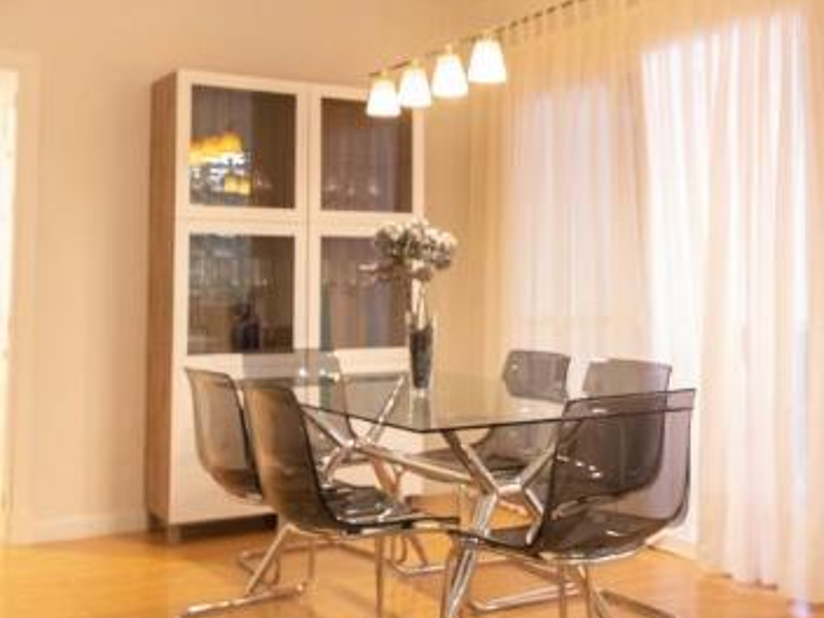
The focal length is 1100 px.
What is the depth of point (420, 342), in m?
3.662
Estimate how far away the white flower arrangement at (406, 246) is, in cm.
368.9
